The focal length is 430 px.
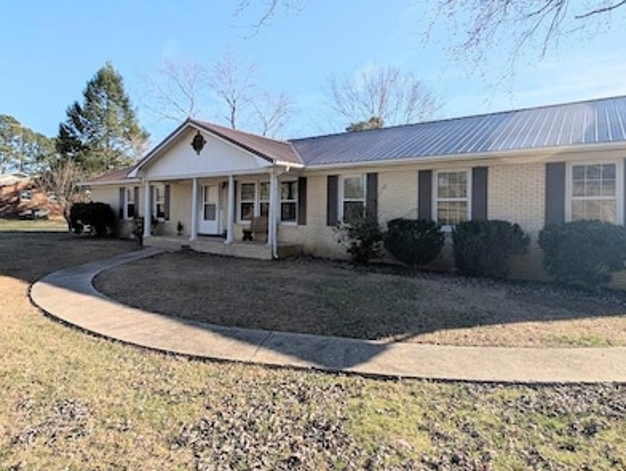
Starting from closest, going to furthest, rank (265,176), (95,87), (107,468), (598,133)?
(107,468), (598,133), (265,176), (95,87)

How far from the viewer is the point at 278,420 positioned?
12.5ft

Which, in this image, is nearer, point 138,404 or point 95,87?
point 138,404

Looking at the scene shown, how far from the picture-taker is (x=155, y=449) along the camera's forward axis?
335 cm

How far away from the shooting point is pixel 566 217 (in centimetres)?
1002

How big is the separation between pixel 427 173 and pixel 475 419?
9029 millimetres

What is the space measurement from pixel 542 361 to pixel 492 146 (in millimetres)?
7195

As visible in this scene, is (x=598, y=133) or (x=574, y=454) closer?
(x=574, y=454)

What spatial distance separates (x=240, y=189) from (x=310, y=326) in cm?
1091

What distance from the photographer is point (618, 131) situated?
31.0 ft

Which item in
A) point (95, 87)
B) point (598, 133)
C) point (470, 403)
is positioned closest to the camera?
point (470, 403)

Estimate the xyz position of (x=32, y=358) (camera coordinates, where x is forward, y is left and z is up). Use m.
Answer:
(5.35, 3.35, -1.45)

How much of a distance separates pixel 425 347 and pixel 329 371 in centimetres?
150

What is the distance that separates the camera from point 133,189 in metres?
21.6

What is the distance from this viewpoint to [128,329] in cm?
649

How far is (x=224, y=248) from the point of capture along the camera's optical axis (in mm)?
14906

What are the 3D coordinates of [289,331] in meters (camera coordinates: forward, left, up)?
(6.42, 0.32, -1.38)

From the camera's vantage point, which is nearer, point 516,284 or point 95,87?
point 516,284

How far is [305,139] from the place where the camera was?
1815cm

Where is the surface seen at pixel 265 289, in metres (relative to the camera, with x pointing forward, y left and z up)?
(9.09, 0.96, -1.10)

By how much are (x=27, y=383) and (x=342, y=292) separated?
549cm

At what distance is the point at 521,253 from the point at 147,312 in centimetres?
831

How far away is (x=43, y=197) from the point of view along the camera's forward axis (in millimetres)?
42672
